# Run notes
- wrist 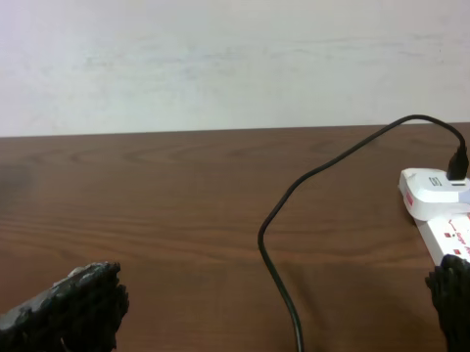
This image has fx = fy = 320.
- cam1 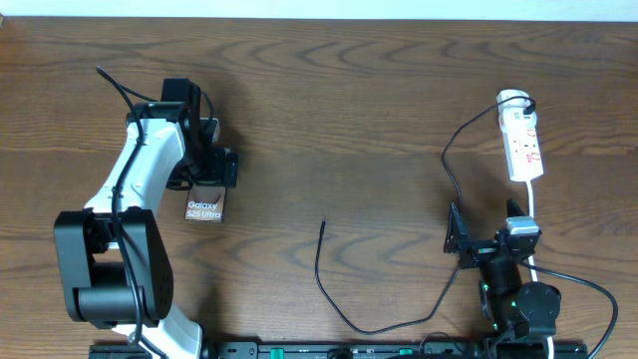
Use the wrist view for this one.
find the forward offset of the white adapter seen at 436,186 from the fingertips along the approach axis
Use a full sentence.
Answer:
Along the gripper's pointing direction, the white adapter seen at 436,186 lies ahead of the fingertips by 0.211 m.
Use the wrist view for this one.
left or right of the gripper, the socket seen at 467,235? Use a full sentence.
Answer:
The side of the gripper that the socket seen at 467,235 is on is the right.
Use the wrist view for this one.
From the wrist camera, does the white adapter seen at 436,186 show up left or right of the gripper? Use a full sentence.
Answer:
To center on the white adapter seen at 436,186, the arm must translate right.
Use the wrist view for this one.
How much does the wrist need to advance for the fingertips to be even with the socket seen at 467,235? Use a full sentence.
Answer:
The remaining forward travel before the fingers are even with the socket seen at 467,235 is 0.178 m.
